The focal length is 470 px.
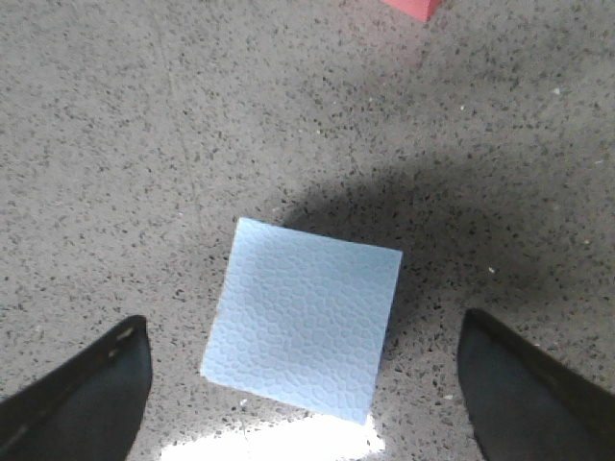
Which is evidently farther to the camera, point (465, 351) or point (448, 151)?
point (448, 151)

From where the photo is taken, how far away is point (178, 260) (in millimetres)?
237

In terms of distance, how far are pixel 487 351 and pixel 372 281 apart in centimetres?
6.3

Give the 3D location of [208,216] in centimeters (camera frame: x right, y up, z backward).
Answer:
(-4.8, 0.1, -23.7)

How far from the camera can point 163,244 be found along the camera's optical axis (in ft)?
0.79

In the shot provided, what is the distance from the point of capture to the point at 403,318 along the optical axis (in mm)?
216

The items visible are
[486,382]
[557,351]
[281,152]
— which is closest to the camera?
[486,382]

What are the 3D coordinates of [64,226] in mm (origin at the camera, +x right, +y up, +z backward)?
(-125, -4, -249)

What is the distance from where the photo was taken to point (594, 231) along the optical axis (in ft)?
0.68

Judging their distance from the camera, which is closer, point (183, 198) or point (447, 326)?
point (447, 326)

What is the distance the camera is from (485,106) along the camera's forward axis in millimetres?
223

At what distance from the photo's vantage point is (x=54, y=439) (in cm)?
7.4

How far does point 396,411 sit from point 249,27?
0.660 feet

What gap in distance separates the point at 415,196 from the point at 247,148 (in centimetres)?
8.6

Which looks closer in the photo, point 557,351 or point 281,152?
point 557,351

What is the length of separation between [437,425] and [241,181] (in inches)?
5.68

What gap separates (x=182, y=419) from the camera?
0.742ft

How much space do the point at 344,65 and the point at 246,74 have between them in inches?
1.99

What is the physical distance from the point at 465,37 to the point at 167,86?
15.2cm

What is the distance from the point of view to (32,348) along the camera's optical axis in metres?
0.24

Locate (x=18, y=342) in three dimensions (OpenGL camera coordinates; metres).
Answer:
(-0.146, -0.063, -0.244)

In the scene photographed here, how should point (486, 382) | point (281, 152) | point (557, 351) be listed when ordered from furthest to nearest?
point (281, 152) → point (557, 351) → point (486, 382)

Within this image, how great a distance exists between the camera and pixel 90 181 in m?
0.25
